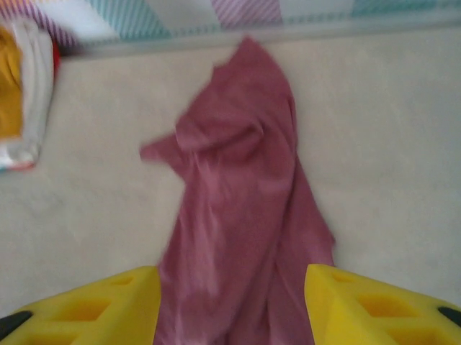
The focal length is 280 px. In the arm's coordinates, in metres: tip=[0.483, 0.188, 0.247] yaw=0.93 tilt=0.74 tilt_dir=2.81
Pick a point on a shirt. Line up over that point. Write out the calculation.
Shirt: pixel (238, 201)
Where the gripper would land: (288, 253)
Error right in the image ~ -0.055 m
Error up in the image ~ 0.060 m
Image right, in the arm's axes = (cos(yaw), sin(yaw)) = (cos(0.93), sin(0.93)) = (0.598, 0.802)
Image up, in the arm's axes = (-sin(yaw), cos(yaw)) = (-0.802, 0.598)
Move = error right * image right + error up * image up = -0.055 * (0.598, 0.802) + 0.060 * (-0.802, 0.598) = (-0.081, -0.008) m
Goal = tip + move = (0.483, 0.188) + (-0.081, -0.008) = (0.402, 0.180) m
Distance to move = sqrt((-0.081)**2 + (-0.008)**2) = 0.081 m
Lined up before moving (within 0.02 m)? 0.081 >= 0.02, so no
